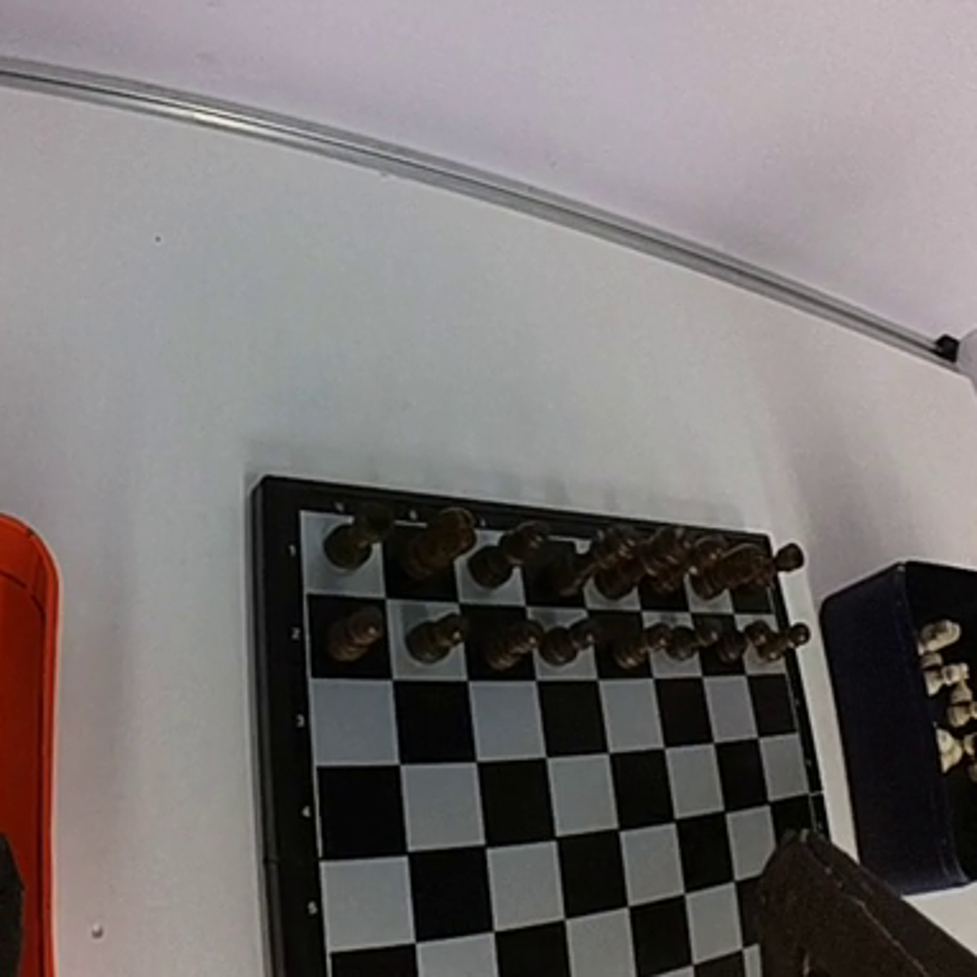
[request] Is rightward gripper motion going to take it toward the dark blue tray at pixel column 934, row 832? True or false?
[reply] True.
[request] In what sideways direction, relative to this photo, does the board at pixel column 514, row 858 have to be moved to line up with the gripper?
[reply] Left.
